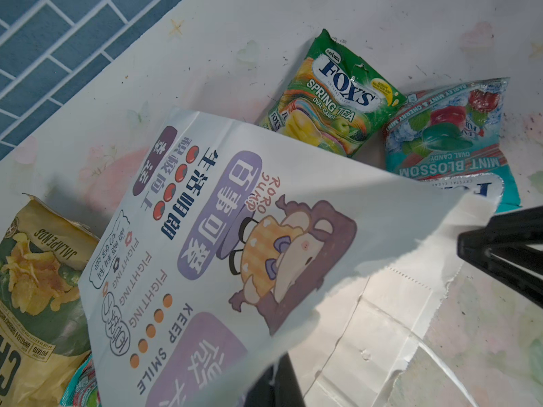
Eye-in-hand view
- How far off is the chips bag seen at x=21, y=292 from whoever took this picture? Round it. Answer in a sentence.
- Measured from the camera, the chips bag seen at x=21, y=292 is 27 cm away.
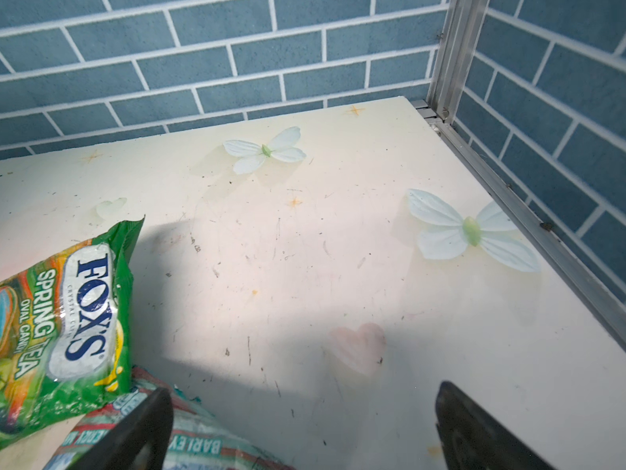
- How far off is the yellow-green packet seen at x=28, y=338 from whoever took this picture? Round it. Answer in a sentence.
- Measured from the camera, the yellow-green packet seen at x=28, y=338 is 16 cm away.
